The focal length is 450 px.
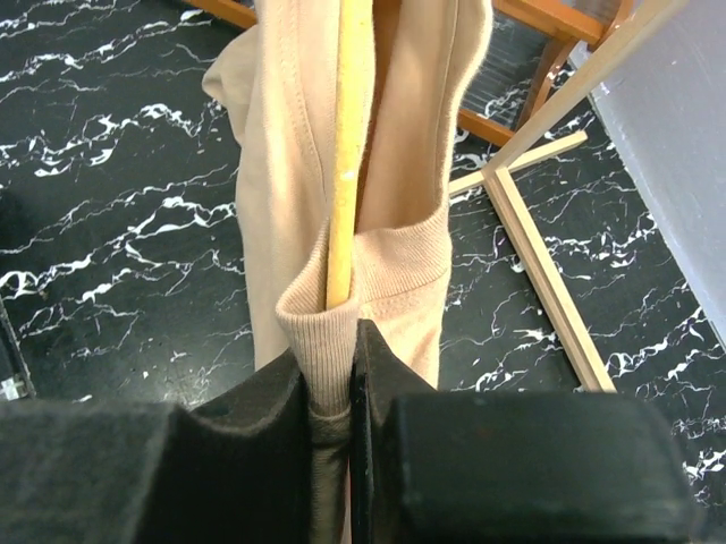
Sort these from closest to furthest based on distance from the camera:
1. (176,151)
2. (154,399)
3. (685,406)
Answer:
(154,399), (176,151), (685,406)

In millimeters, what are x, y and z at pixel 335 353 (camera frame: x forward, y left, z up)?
(102, 7, -17)

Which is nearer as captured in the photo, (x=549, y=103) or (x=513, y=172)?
(x=549, y=103)

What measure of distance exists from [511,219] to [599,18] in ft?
0.663

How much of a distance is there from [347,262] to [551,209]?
48.7 cm

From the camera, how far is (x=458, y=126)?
0.517 metres

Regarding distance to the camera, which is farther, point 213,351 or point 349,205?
point 213,351

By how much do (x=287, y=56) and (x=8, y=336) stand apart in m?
0.443

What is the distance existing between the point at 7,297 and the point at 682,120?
2.402 feet

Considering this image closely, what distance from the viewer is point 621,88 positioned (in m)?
0.542

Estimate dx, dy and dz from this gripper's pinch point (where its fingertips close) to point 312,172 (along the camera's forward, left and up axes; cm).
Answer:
(0.2, 0.9, 5.2)

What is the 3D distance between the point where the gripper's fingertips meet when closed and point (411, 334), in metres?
0.028

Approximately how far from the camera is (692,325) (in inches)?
20.87

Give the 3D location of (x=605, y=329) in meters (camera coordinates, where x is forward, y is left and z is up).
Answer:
(0.514, -0.280, -0.061)

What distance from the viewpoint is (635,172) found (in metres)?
0.554

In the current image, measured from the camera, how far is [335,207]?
10.3 centimetres

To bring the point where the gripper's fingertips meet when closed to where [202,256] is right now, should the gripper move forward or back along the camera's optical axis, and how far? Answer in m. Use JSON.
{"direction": "forward", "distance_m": 0.315}

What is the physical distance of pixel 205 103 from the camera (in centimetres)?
49.2

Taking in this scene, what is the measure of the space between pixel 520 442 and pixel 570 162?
589mm

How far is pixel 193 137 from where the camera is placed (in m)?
0.484

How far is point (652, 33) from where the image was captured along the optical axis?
0.899ft

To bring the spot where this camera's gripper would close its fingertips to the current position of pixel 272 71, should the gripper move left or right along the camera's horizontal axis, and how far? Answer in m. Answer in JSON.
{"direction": "left", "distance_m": 0.022}

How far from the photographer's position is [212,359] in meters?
0.448

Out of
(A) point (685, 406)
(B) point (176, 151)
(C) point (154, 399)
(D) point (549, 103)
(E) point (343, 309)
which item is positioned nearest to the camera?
(E) point (343, 309)

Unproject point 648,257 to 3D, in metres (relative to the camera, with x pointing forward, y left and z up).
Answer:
(0.538, -0.346, 0.022)

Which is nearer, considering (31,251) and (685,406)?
(31,251)

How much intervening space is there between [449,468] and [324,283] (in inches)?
3.18
